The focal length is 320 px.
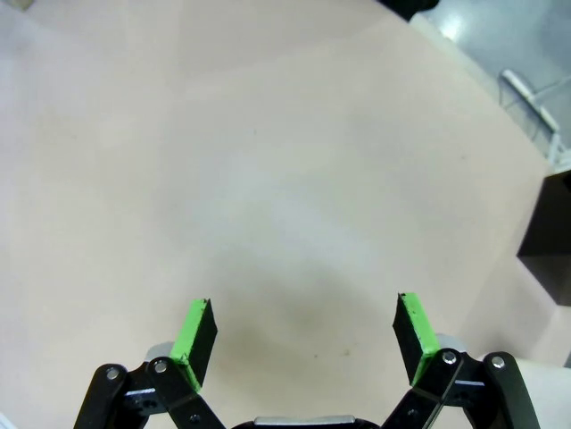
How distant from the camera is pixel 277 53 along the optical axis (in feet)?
0.885

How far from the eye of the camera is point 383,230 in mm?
266

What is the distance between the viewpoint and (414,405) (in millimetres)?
72

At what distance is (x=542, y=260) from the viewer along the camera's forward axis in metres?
0.249

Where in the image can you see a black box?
(549, 228)

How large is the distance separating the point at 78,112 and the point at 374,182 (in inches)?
10.81

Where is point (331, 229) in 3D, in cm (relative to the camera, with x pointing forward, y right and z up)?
(26.1, 3.7, -0.5)

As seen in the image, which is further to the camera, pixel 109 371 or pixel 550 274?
pixel 550 274

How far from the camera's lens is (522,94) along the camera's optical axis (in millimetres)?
1349

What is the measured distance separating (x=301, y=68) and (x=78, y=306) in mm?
286

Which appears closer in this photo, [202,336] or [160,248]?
[202,336]

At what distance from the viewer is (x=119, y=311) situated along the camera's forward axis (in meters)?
0.234

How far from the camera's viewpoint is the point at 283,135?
10.36 inches

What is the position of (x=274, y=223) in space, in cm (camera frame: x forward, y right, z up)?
(25.6, -0.9, -0.1)

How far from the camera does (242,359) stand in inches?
9.55

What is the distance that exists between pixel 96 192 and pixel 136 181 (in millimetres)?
38

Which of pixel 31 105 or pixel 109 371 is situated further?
pixel 31 105

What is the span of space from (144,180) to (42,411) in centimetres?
25.4
